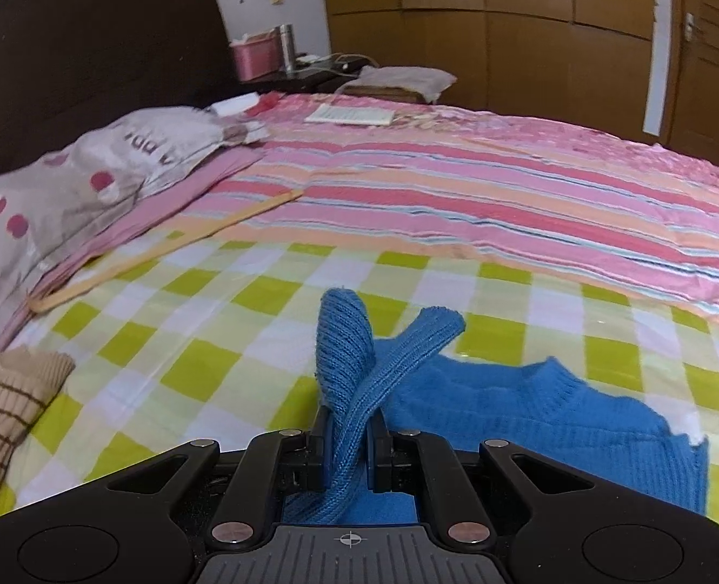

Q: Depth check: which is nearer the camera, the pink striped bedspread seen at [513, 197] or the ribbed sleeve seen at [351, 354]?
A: The ribbed sleeve is closer.
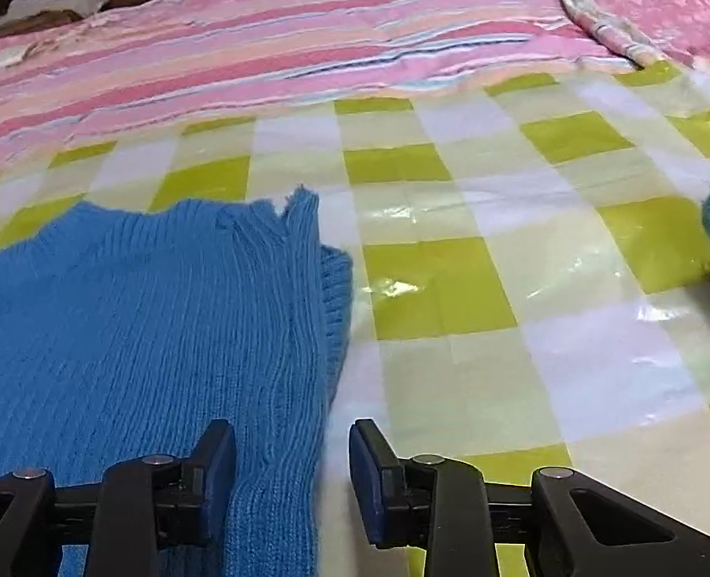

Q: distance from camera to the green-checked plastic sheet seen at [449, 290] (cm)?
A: Its depth is about 23.6 cm.
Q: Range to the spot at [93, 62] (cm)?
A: It's 64.9 cm away.
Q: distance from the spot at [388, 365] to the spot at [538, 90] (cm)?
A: roughly 27.1 cm
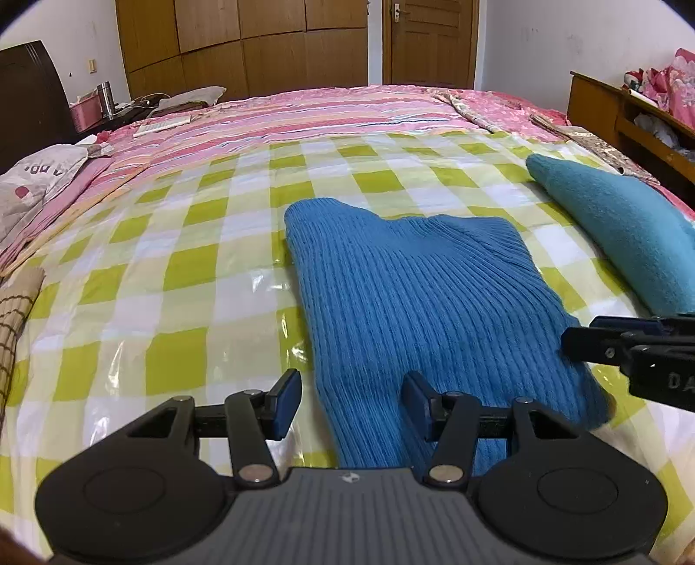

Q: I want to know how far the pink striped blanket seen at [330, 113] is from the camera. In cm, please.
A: Roughly 69.3 cm from the viewpoint.
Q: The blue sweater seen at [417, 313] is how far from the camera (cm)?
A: About 18.4 cm.
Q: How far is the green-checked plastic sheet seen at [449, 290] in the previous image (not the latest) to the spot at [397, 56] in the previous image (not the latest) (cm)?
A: It comes to 32.5 cm.
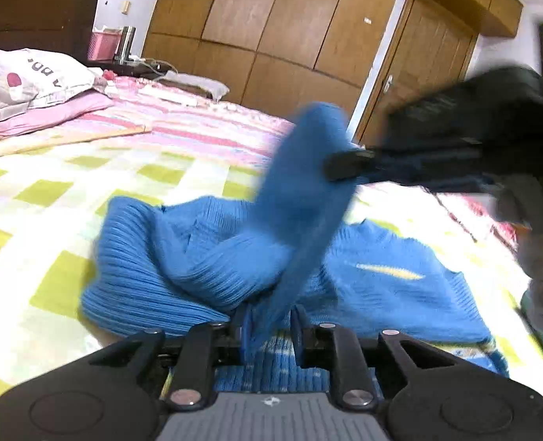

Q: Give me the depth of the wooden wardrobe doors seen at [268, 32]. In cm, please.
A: About 175.5 cm from the camera.
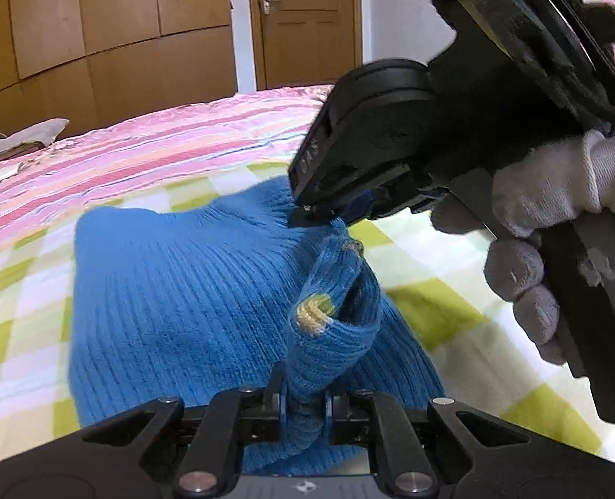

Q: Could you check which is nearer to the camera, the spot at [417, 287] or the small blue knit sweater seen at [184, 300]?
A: Should be the small blue knit sweater seen at [184, 300].
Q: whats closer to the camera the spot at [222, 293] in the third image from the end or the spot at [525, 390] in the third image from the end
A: Going with the spot at [525, 390] in the third image from the end.
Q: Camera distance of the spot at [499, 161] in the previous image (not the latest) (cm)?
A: Roughly 8.7 cm.
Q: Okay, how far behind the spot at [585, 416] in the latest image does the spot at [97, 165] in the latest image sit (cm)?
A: 43.7 cm behind.
